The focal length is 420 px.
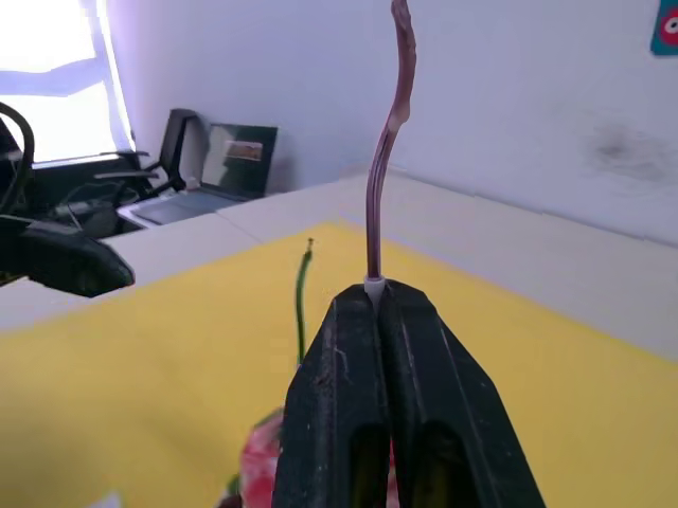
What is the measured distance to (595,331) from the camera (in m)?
0.39

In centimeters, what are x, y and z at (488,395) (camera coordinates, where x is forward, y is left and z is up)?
(6.4, -2.3, -2.2)

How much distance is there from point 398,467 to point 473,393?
17mm

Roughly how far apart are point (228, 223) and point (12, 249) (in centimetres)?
47.2

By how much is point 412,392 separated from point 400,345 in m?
0.01

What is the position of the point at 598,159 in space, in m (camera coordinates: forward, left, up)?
(0.662, -0.417, 0.150)

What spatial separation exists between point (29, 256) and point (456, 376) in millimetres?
224

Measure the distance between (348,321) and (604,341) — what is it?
15.67 inches

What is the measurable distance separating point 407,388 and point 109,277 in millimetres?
191

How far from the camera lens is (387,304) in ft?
0.28

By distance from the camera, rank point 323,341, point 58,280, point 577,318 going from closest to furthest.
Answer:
point 323,341
point 58,280
point 577,318

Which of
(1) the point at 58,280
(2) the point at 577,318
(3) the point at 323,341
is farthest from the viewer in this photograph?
(2) the point at 577,318

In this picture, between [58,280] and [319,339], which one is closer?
[319,339]

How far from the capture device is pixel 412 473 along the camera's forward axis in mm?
63

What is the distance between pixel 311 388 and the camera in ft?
0.21

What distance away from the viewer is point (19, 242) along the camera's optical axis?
0.20 metres

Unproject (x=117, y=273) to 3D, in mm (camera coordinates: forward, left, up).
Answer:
(208, 113, -11)

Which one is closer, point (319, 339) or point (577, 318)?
point (319, 339)

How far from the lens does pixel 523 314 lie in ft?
1.38

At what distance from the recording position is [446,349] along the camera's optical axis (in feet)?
0.23

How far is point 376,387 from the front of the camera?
0.06 meters

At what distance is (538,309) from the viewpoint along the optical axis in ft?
1.41
